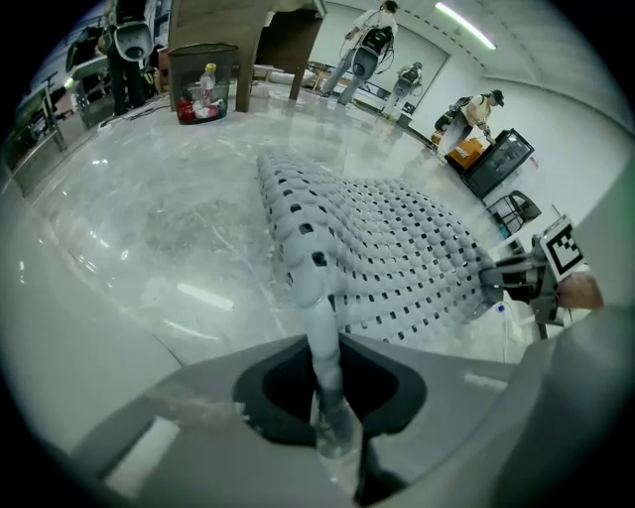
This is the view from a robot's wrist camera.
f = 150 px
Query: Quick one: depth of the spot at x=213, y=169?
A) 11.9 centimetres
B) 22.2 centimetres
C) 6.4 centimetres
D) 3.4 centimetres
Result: B
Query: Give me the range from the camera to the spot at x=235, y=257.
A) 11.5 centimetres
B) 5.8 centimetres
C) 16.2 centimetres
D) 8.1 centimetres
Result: C
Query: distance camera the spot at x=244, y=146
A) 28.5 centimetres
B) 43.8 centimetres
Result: A
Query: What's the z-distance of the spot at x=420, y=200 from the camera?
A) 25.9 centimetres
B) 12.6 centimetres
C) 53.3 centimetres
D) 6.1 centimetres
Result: A
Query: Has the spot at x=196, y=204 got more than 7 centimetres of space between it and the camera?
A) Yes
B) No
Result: A
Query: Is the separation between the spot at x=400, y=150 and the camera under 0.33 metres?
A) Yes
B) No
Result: B
